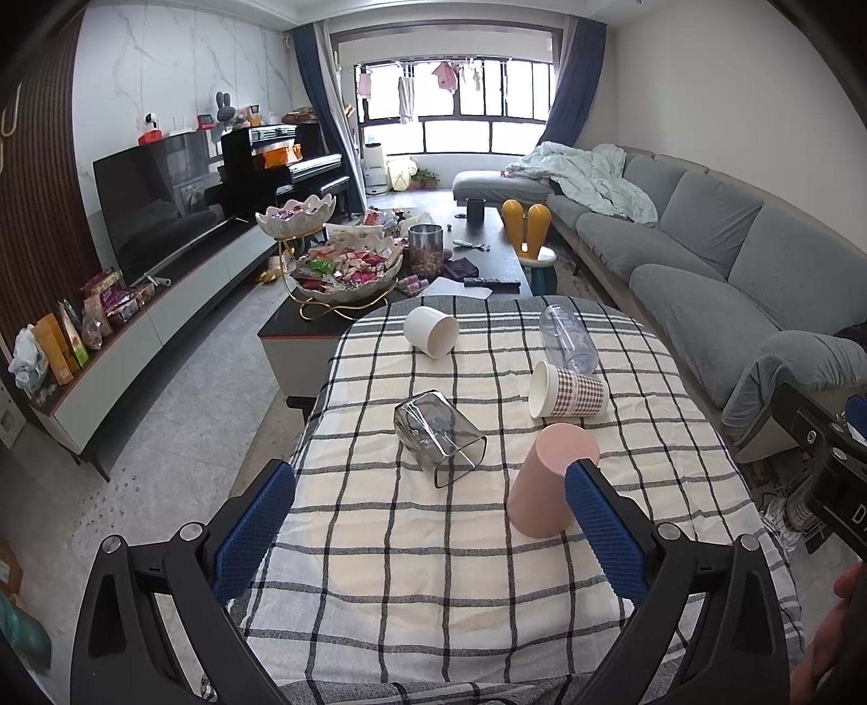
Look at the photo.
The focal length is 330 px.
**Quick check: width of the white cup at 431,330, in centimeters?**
approximately 8.6 centimeters

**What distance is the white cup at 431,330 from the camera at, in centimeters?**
approximately 47.1 centimeters

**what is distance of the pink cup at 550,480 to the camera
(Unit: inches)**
approximately 9.6 inches

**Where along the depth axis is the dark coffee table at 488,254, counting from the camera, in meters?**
approximately 1.090 meters

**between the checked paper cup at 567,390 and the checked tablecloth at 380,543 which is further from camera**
the checked paper cup

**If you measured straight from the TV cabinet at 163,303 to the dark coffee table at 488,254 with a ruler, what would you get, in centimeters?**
approximately 142.2 centimeters

